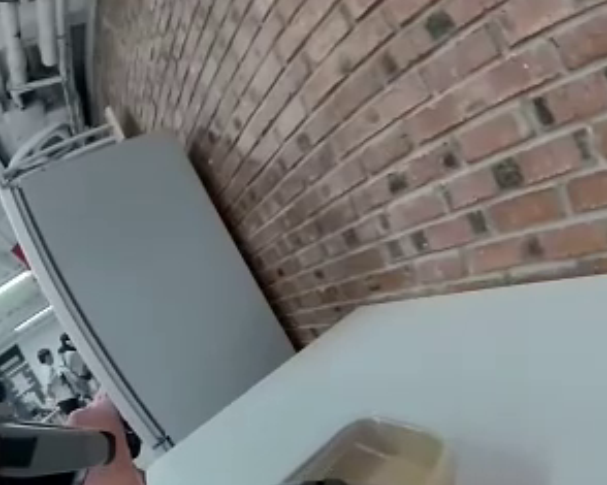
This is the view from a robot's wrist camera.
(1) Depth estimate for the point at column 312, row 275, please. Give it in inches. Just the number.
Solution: 34.9
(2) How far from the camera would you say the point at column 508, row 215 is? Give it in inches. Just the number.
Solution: 16.9
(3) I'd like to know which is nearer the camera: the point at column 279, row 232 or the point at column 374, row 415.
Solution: point at column 374, row 415
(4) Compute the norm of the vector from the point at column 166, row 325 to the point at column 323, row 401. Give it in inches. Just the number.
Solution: 23.6
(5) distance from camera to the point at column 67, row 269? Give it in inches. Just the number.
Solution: 29.2
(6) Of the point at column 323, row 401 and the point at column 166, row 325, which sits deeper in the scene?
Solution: point at column 166, row 325
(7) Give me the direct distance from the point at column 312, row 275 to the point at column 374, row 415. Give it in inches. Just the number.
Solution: 23.1
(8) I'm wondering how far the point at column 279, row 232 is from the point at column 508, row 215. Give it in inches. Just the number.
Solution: 24.7
